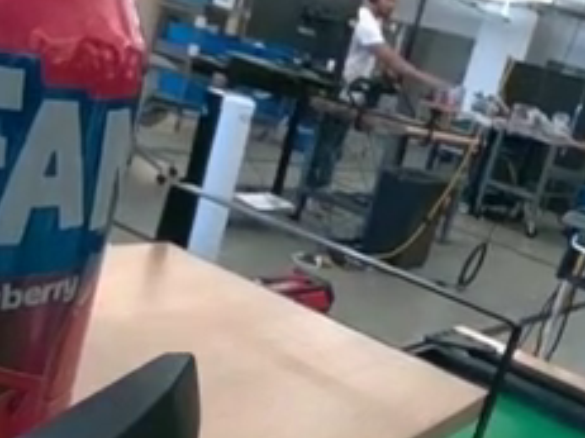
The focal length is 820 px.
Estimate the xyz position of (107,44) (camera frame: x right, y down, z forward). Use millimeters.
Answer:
(-32, -31, 149)

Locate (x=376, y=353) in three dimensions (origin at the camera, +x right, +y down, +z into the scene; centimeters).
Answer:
(3.8, 6.0, 36.4)

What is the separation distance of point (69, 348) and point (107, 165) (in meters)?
0.04

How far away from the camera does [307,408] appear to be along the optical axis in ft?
0.95

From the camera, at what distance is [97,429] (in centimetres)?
8.2

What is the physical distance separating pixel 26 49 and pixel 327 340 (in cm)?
24.9

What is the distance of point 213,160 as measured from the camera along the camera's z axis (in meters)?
2.74

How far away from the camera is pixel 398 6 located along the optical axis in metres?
4.42

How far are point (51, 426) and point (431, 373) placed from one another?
11.37 inches

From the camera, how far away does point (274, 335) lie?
1.169 feet

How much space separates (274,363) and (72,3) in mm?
208

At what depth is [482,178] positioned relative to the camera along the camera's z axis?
14.363 feet

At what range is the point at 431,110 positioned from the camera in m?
4.22

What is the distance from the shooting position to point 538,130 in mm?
4224

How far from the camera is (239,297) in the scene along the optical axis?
1.303ft

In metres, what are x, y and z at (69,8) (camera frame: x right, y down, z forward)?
(-0.037, -0.035, 0.142)
